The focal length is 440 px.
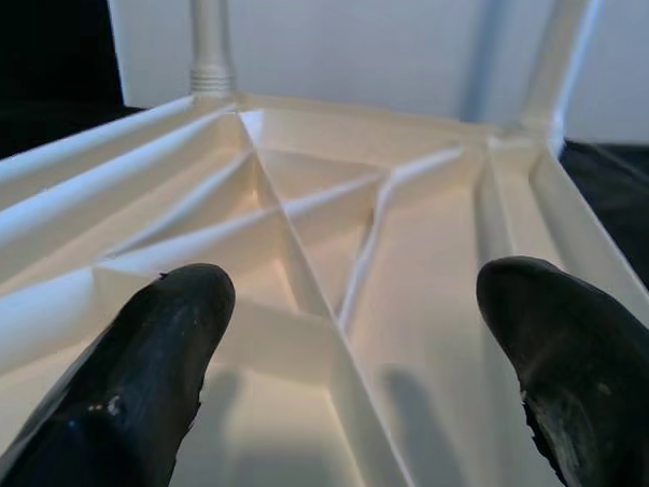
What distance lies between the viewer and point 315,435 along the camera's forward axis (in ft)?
0.449

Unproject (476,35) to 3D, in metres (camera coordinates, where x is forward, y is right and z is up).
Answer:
(0.437, 0.153, 0.210)

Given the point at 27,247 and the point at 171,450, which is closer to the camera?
the point at 171,450

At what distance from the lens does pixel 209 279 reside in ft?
0.300

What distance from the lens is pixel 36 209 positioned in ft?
0.621

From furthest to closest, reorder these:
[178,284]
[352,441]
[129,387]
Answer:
[352,441] > [178,284] > [129,387]

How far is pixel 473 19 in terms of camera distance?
43.4cm

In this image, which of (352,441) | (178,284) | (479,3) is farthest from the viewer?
(479,3)

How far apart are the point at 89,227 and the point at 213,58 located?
220 mm

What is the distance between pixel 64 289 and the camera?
0.530 feet

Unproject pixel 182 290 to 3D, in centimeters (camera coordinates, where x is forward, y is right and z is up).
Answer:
(8.1, -2.6, -0.9)

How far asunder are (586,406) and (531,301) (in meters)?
0.023

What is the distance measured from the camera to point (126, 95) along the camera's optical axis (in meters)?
0.491

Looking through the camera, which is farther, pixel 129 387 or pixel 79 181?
pixel 79 181

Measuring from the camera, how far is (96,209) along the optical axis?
0.216m

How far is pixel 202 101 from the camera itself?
0.422 m

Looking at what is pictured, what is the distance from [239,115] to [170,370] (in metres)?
0.330

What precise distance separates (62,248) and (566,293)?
202 mm

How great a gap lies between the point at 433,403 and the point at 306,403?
0.042 m

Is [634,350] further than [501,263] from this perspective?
No

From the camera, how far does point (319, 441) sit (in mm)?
135

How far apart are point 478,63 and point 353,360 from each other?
1.328 feet

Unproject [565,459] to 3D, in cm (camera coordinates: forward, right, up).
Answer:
(7.1, 3.9, -3.5)
